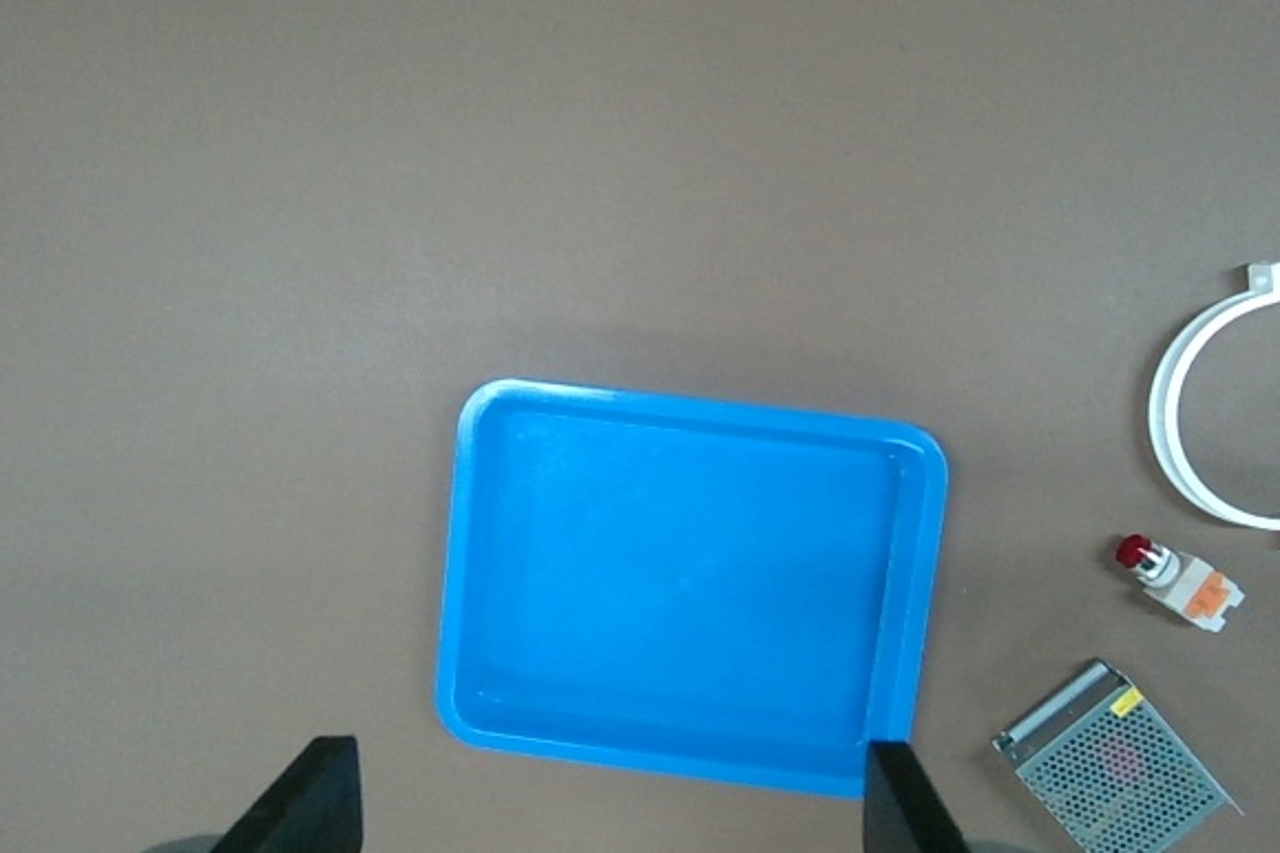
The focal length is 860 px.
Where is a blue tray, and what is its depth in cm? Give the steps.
Location: (690, 582)
Endpoints: (448, 558), (926, 616)
Size in pixels = √((926 - 448)² + (616 - 558)²) = 482 px
Physical size ≈ 33.2 cm
Depth = focal length × physical size / size in pixels = 860 × 33.2 / 482 = 59.2 cm
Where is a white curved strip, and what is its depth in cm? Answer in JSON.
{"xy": [1265, 277], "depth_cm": 56.1}
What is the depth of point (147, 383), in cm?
62.6
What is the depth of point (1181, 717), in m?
0.610
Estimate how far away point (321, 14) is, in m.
0.596
